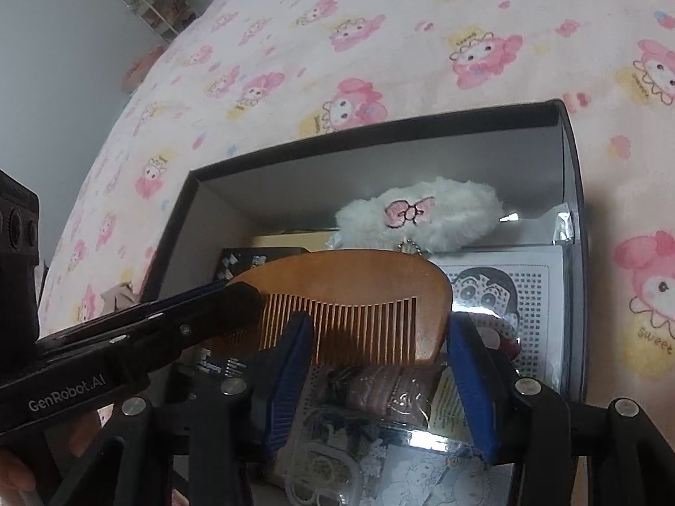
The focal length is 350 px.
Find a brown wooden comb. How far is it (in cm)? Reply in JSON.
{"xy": [378, 307], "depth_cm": 12.5}
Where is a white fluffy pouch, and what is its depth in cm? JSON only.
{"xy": [441, 215], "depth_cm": 19.2}
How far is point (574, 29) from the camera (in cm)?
27.1
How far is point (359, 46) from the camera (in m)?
0.40
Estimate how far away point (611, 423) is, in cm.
5.7
